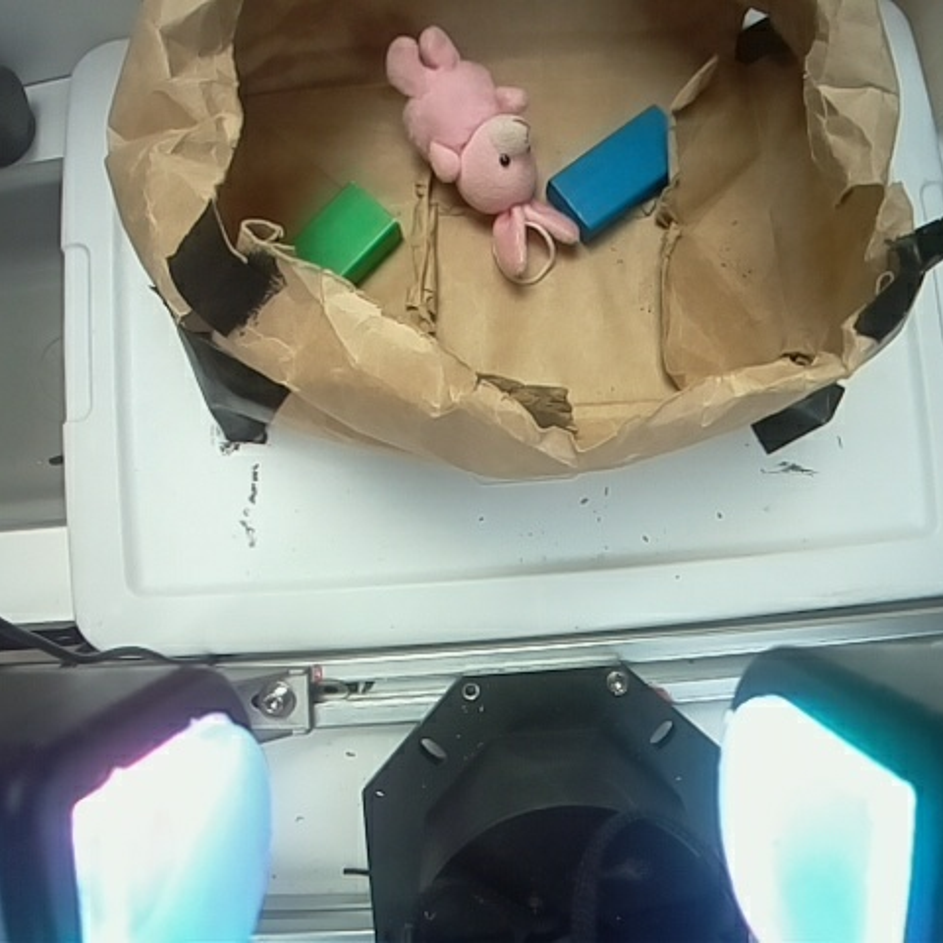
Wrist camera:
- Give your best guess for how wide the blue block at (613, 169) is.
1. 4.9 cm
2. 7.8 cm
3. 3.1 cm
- 3.
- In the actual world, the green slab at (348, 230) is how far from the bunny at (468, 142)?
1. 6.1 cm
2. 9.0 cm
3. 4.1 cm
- 1.
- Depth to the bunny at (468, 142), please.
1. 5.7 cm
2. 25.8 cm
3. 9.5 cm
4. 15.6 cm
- 2.
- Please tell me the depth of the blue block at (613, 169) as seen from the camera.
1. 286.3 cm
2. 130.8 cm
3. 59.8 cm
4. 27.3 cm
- 4.
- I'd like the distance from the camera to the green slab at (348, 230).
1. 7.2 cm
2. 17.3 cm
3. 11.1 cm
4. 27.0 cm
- 4.
